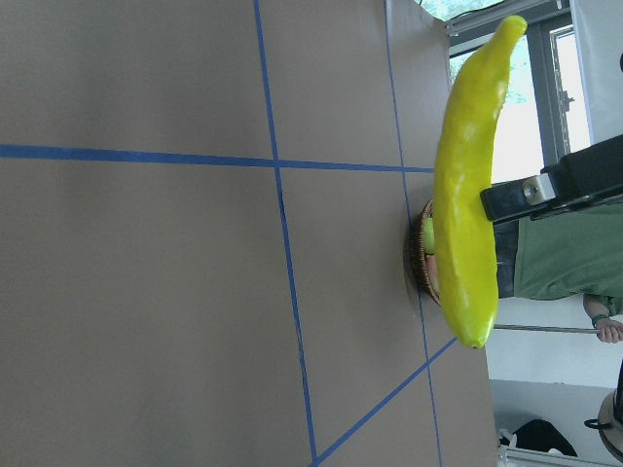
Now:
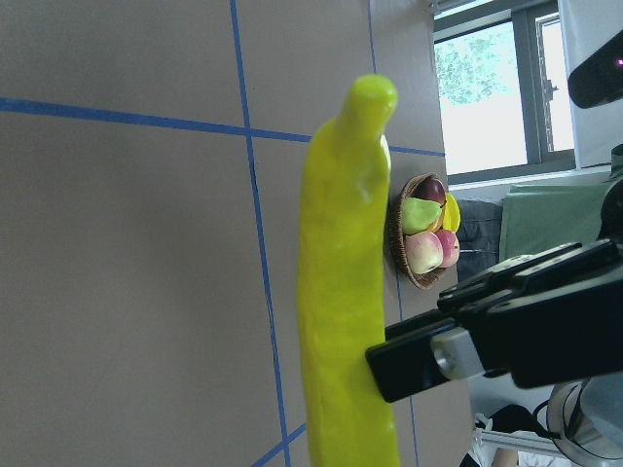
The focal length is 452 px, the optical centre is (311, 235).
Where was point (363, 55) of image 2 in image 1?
[382, 81]
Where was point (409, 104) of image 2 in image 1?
[427, 125]
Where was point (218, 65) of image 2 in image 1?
[248, 102]
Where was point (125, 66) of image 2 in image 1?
[165, 110]
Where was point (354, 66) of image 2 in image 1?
[374, 92]
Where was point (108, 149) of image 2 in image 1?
[151, 188]
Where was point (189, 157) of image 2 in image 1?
[223, 191]
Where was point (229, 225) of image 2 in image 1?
[260, 253]
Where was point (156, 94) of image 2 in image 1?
[193, 134]
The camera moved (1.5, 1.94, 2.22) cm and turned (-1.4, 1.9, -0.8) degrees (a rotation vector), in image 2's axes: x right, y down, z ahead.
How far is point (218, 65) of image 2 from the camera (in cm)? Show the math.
Match in image 1: (248, 102)
Lens distortion: small
Corrected for the turn = (248, 102) rotated by (1.4, -1.9, 0.8) degrees = (234, 88)
Parallax in y = 88 − 65 = 23 px
Pixels from centre = 88 − 235 = -147 px
Depth = (focal length × move down − pixels from centre × move ahead) / parallax = (452 × 1.94 − (-147) × 2.22) / 23 = (876.88 − (-326.34)) / 23 = 1203.22 / 23 = 52.3 cm
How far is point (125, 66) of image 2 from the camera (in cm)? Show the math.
Match in image 1: (165, 110)
Lens distortion: small
Corrected for the turn = (165, 110) rotated by (1.4, -1.9, 0.8) degrees = (149, 94)
Parallax in y = 94 − 66 = 28 px
Pixels from centre = 94 − 235 = -141 px
Depth = (focal length × move down − pixels from centre × move ahead) / parallax = (452 × 1.94 − (-141) × 2.22) / 28 = (876.88 − (-313.02)) / 28 = 1189.9 / 28 = 42.5 cm
